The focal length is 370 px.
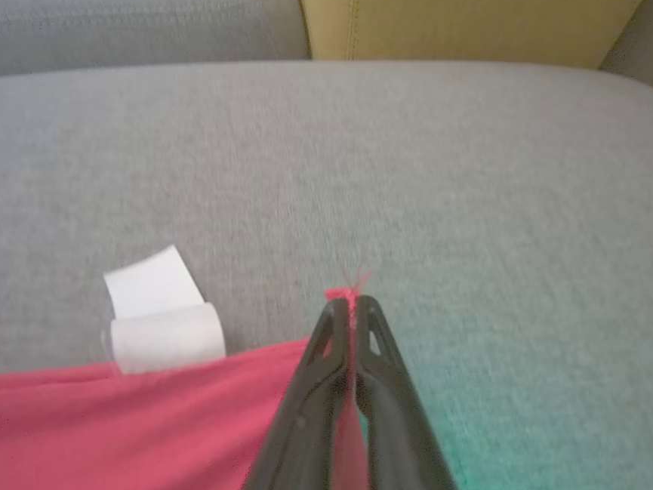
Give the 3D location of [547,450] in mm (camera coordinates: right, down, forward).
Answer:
(68, 63, 104)

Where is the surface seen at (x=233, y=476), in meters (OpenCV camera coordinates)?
(-0.025, 0.063, 0.097)

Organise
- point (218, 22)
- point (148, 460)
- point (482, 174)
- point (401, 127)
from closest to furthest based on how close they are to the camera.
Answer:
point (148, 460) < point (482, 174) < point (401, 127) < point (218, 22)

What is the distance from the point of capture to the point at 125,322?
0.114 metres

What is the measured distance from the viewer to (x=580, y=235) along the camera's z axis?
158 millimetres

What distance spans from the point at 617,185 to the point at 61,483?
25.3 centimetres

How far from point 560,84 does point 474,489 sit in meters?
0.276

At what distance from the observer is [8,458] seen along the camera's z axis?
9.5cm

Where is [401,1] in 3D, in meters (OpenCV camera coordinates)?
(0.061, -0.198, 0.314)

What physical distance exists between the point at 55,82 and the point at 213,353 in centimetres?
20.6

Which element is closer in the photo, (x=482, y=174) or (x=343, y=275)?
(x=343, y=275)

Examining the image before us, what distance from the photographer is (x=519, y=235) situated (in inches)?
6.08

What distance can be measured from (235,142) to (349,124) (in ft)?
0.192

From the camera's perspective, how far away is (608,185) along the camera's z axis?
0.182 metres

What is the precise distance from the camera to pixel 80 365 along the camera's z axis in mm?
112

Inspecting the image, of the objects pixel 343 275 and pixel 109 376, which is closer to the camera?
pixel 109 376

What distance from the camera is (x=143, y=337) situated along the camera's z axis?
0.112 m

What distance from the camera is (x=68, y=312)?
0.400ft

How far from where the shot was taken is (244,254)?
5.49 inches

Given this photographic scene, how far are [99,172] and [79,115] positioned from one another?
5.2cm

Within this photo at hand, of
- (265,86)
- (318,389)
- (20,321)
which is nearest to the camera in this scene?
(318,389)

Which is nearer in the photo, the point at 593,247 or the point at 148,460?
the point at 148,460

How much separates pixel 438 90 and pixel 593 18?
0.774ft
